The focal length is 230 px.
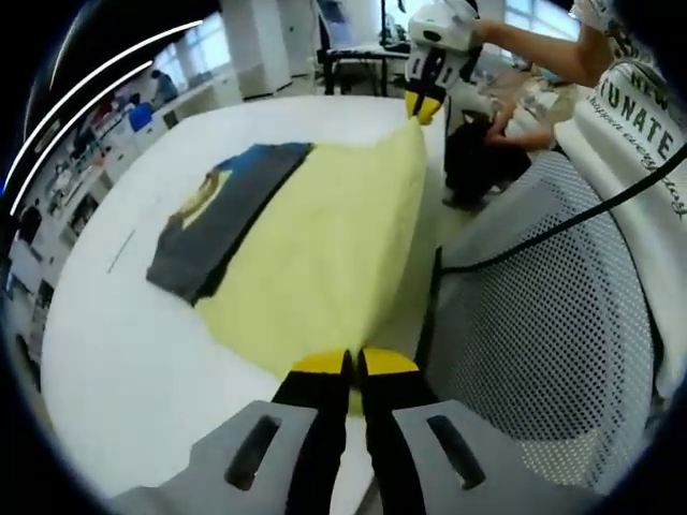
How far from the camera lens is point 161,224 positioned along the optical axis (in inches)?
12.38

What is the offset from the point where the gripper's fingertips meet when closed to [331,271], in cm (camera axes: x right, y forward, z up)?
(-1.9, 10.5, 3.1)

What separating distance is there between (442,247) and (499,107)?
139.6cm

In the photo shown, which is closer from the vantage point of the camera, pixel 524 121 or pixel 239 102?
pixel 524 121

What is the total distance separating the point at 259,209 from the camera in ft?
0.98

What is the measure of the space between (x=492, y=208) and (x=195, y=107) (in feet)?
11.43

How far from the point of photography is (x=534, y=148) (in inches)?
26.52

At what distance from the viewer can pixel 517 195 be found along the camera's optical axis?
15.4cm

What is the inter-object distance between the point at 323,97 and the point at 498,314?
719mm

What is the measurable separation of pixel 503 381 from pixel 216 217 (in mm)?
381

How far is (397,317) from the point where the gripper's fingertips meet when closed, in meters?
0.10

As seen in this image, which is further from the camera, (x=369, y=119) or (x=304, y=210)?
(x=369, y=119)

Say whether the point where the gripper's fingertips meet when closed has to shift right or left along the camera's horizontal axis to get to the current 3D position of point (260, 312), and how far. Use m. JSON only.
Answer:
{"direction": "left", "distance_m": 0.091}

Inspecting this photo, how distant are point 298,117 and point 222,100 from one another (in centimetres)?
266.3

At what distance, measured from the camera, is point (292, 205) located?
298 mm

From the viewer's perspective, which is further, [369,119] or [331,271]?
[369,119]

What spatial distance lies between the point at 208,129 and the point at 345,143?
54.2 centimetres

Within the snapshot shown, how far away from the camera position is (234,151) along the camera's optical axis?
1.391 feet

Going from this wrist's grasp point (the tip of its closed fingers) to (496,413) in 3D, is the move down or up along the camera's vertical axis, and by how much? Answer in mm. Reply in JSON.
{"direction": "down", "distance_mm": 55}

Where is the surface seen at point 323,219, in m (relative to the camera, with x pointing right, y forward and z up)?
(-0.036, 0.278, 0.041)

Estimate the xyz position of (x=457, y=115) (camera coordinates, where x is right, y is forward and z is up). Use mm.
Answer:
(692, 1189, 907)

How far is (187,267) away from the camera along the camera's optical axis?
24.4 centimetres

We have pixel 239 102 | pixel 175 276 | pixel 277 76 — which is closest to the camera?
pixel 175 276

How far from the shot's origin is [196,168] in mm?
408

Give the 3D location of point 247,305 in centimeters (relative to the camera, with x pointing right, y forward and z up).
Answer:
(-11.1, 21.9, -5.5)

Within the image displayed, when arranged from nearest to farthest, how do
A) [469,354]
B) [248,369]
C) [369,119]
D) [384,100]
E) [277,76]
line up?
[469,354] < [248,369] < [369,119] < [384,100] < [277,76]

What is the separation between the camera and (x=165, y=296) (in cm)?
23.0
